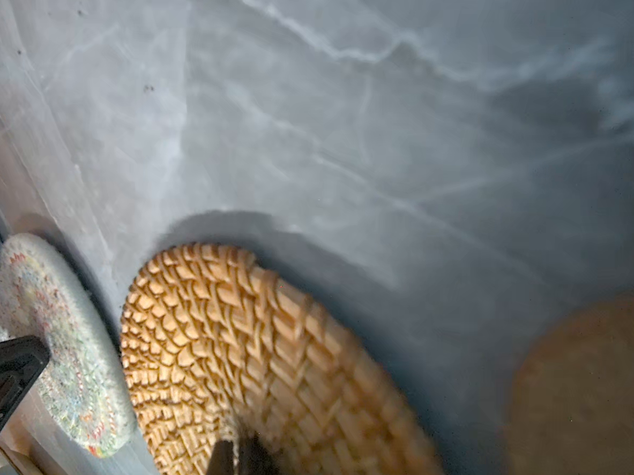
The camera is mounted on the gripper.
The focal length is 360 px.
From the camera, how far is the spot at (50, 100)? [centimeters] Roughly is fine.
11cm, roughly.
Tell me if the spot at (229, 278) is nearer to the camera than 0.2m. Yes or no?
Yes.
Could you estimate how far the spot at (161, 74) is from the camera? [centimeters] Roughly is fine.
Estimated at 8cm.
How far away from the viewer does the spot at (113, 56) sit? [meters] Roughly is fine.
About 0.09m from the camera.
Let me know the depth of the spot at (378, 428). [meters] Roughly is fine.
Approximately 0.07m.
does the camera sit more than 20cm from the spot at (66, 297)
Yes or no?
No.
